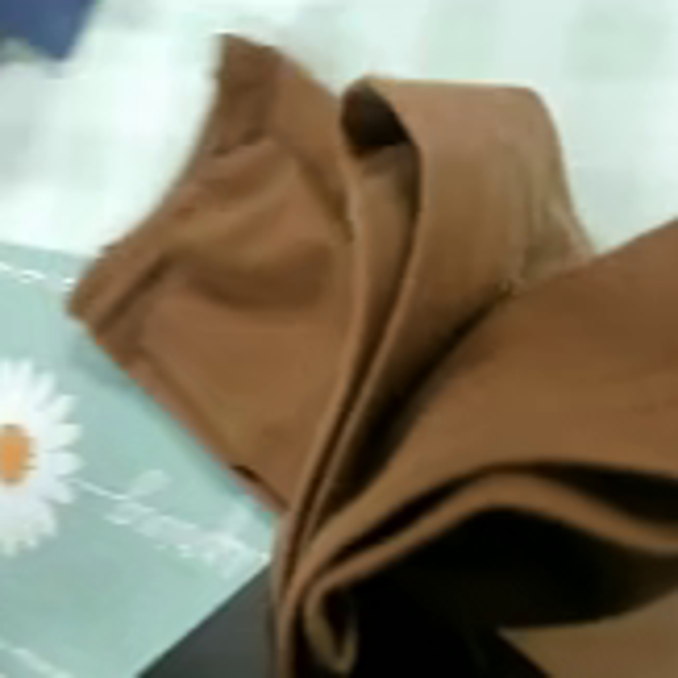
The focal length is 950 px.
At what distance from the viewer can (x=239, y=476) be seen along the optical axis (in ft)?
1.629

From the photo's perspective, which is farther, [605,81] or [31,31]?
[31,31]

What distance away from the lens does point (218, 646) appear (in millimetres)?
152

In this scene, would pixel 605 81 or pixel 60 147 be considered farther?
pixel 60 147

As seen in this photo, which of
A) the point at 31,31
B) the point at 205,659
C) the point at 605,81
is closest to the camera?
the point at 205,659

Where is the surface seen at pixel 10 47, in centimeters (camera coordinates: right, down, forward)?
(-21.9, -19.3, 64.0)

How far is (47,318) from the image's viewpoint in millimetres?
595

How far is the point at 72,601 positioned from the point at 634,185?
0.384 metres

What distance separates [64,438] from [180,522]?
0.105 m

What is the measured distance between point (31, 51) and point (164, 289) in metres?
0.228

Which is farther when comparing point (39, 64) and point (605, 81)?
point (39, 64)

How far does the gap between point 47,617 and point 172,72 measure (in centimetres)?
33.3

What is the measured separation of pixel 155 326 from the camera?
1.694 ft

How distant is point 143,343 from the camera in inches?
20.59

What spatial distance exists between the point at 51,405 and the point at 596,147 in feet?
1.156

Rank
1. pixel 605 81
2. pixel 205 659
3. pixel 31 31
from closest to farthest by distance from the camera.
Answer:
pixel 205 659
pixel 605 81
pixel 31 31

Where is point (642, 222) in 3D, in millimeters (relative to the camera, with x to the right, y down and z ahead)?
(130, -50, 418)

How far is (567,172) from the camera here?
1.433 feet

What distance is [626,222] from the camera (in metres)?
0.422

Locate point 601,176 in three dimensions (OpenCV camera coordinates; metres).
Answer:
(0.115, -0.071, 0.430)

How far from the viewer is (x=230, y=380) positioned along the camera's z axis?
481 millimetres

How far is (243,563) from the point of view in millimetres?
495

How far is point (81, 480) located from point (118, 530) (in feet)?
0.141
